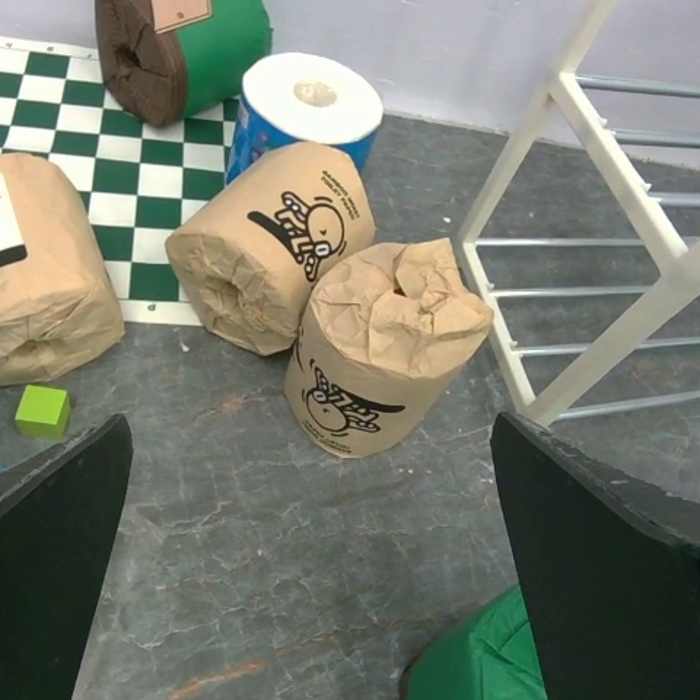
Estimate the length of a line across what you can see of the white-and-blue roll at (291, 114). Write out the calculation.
Actual size ≈ 11.4 cm
Edge pixels: (238, 119), (381, 106)
Apparent size = √((381 − 238)² + (119 − 106)²) = 144 px
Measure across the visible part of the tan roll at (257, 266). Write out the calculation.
Actual size ≈ 14.9 cm
Edge pixels: (200, 316), (360, 179)
Apparent size = √((360 − 200)² + (316 − 179)²) = 211 px
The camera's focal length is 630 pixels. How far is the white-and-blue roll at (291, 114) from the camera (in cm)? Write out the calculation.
Distance = focal length × actual size / apparent size = 630 × 11.4 / 144 = 49.9 cm
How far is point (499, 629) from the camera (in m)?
0.290
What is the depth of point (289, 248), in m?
0.400
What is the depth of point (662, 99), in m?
0.711
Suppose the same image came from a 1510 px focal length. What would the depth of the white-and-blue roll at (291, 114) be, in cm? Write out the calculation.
Distance = focal length × actual size / apparent size = 1510 × 11.4 / 144 = 119.5 cm
